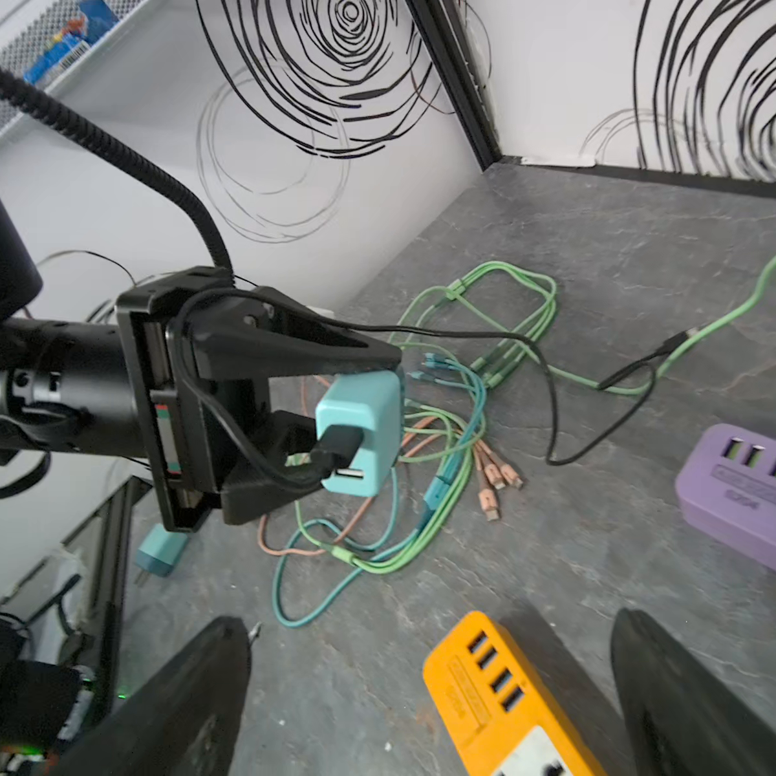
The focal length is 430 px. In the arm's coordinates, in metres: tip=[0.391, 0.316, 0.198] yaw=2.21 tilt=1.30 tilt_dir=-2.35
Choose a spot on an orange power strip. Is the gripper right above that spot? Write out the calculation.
Orange power strip: at (509, 725)
Where the gripper would land: (606, 751)
Error right in the picture ≈ -0.038 m
Error up in the picture ≈ 0.009 m
Picture right, in the arm's axes = (cos(yaw), sin(yaw)) = (cos(2.21), sin(2.21)) = (-0.597, 0.803)
Picture up, in the arm's axes = (-sin(yaw), cos(yaw)) = (-0.803, -0.597)
Move = error right × picture right + error up × picture up = -0.038 × (-0.597, 0.803) + 0.009 × (-0.803, -0.597) = (0.015, -0.036) m
Goal = tip + move = (0.391, 0.316) + (0.015, -0.036) = (0.406, 0.280) m
Distance to move = √(0.015² + (-0.036)²) = 0.039 m
Lined up (within 0.02 m)? 0.039 ≥ 0.02, so no
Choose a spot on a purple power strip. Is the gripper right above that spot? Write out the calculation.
Purple power strip: at (750, 507)
Where the gripper would land: (606, 751)
Error right in the picture ≈ 0.099 m
Error up in the picture ≈ 0.078 m
Picture right, in the arm's axes = (cos(yaw), sin(yaw)) = (cos(2.21), sin(2.21)) = (-0.597, 0.803)
Picture up, in the arm's axes = (-sin(yaw), cos(yaw)) = (-0.803, -0.597)
Move = error right × picture right + error up × picture up = 0.099 × (-0.597, 0.803) + 0.078 × (-0.803, -0.597) = (-0.122, 0.033) m
Goal = tip + move = (0.391, 0.316) + (-0.122, 0.033) = (0.269, 0.349) m
Distance to move = √((-0.122)² + 0.033²) = 0.126 m
Lined up (within 0.02 m)? 0.126 ≥ 0.02, so no
